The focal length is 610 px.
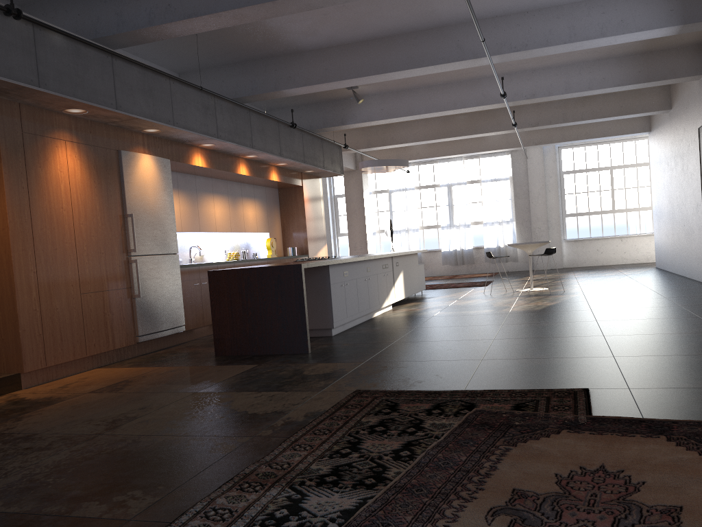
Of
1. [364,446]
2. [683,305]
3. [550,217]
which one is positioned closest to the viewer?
[364,446]

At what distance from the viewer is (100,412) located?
456 centimetres

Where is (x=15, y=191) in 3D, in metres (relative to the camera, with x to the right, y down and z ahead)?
(-3.40, -0.80, 5.70)

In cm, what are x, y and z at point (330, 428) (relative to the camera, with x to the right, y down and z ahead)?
(-27, 90, 360)

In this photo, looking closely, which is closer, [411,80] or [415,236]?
[411,80]

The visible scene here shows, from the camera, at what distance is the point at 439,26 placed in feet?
26.8

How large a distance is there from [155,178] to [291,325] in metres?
2.79

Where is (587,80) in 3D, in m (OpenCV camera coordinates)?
(3.60, -3.36, 10.41)

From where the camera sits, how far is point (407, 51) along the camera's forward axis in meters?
8.32

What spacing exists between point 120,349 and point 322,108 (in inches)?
259

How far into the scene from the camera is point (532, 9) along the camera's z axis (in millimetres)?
7828

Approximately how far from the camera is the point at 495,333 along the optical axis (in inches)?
269

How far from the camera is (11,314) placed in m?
5.66

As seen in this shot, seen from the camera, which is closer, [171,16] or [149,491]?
[149,491]

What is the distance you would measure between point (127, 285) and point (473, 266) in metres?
13.9

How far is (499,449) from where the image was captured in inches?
117

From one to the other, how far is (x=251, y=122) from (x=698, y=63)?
7277 mm

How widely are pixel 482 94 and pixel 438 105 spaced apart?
82 centimetres

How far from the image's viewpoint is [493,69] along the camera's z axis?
796 centimetres

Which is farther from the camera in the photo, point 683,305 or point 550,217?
point 550,217

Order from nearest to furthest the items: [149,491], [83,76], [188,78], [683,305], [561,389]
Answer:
[149,491] < [561,389] < [83,76] < [683,305] < [188,78]

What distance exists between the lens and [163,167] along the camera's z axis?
25.7 feet

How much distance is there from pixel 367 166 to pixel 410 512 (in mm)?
9979
